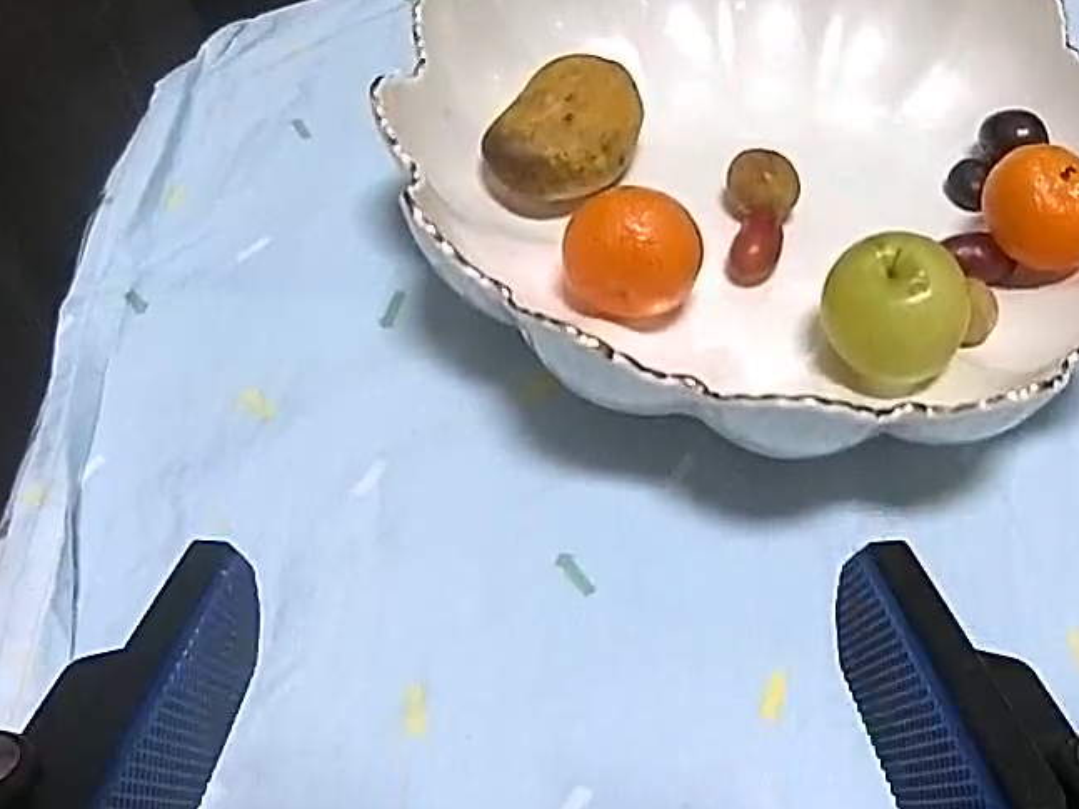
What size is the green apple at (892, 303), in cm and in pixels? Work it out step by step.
Actual span ≈ 4.7 cm
Edge pixels: (854, 245), (938, 372)
Apparent span = √((938 − 854)² + (372 − 245)²) = 152 px
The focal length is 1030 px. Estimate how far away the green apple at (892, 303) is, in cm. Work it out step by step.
Distance = focal length × actual span ÷ apparent span = 1030 × 4.7 ÷ 152 = 31.8 cm
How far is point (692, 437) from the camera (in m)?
0.321
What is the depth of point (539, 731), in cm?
25.5
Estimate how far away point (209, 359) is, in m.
0.340
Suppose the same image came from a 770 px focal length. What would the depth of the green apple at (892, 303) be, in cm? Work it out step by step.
Distance = focal length × actual span ÷ apparent span = 770 × 4.7 ÷ 152 = 23.8 cm
